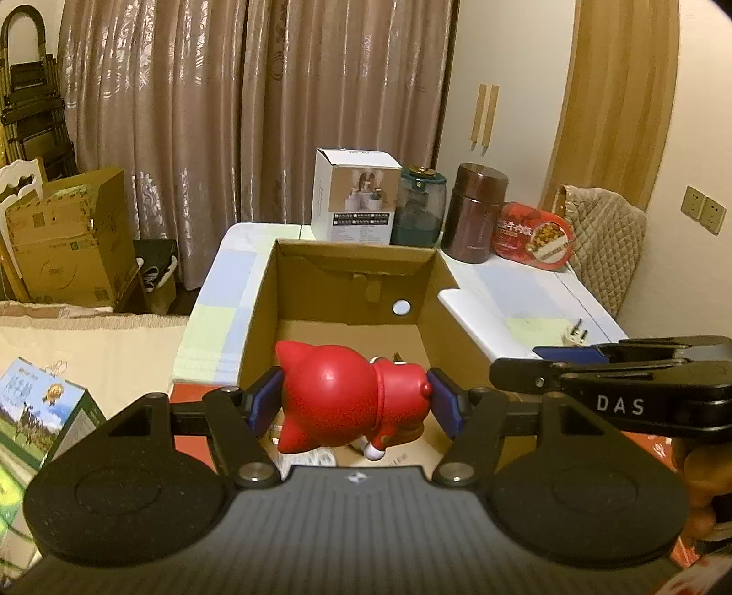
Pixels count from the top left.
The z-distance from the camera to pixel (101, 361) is 26.5 inches.
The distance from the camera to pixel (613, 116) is 25.7 inches.
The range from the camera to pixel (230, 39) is 42.2 inches.
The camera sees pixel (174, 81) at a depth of 44.7 inches.
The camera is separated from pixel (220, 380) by 15.1 inches.
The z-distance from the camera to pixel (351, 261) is 17.3 inches.
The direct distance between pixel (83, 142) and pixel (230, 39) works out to 35.5 inches.
